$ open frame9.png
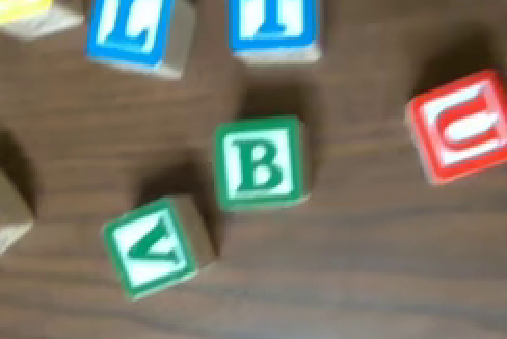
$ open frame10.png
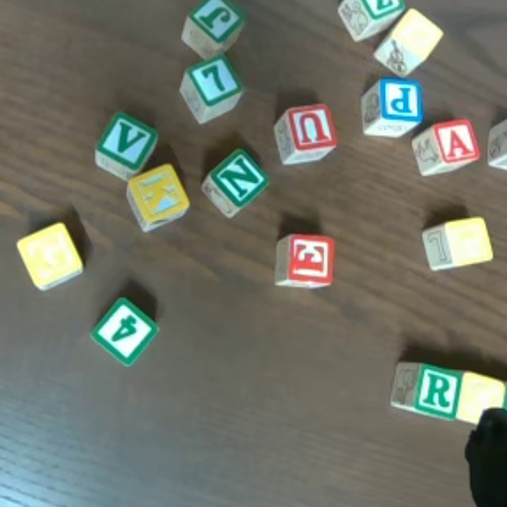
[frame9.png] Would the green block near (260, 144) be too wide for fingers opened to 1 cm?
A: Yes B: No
A
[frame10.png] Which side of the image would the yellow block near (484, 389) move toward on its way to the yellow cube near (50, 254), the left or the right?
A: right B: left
B
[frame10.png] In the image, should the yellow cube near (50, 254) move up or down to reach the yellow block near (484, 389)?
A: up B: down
B
